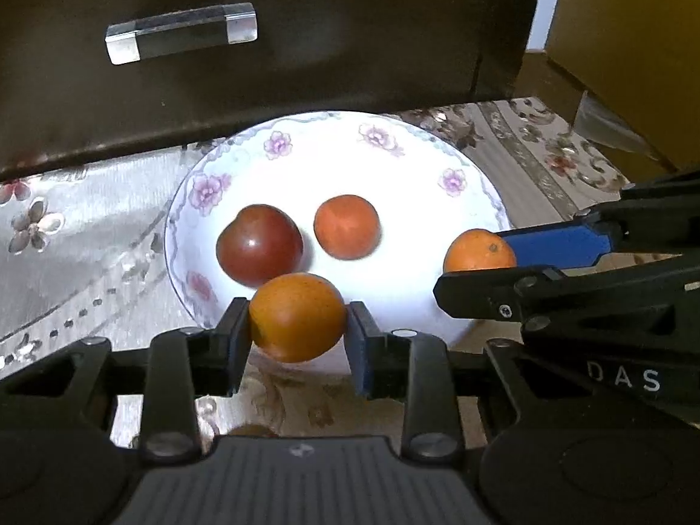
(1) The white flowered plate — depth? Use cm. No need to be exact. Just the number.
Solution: 28
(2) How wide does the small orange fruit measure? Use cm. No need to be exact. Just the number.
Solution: 4
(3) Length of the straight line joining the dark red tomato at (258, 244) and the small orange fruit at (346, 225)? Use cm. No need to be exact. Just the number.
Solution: 5
